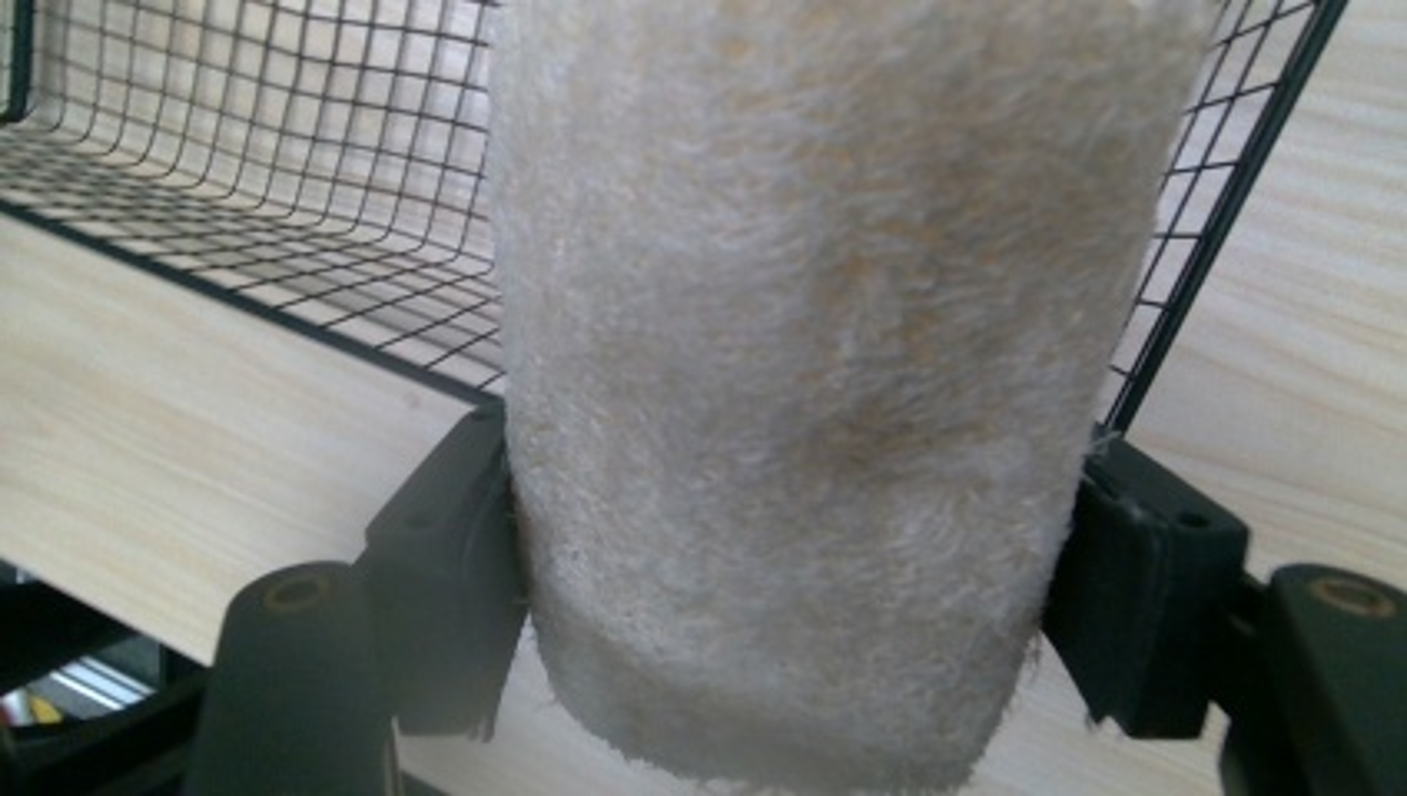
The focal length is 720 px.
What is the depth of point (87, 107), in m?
0.26
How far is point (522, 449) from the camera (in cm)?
7.3
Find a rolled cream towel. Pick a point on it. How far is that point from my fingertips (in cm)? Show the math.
Where the fingertips would meet: pixel (759, 439), depth ≈ 11.2 cm
Rolled cream towel: pixel (798, 383), depth ≈ 5.6 cm
Ahead = object depth - fingertip depth = 5.6 - 11.2 = -5.6 cm
Right of the fingertips ≈ -0.1 cm
Down from the fingertips ≈ -0.8 cm
Total distance = √(ahead² + right² + down²) = √((-5.6)² + (-0.1)² + (-0.8)²) = 5.7 cm
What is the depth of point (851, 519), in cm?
6.2
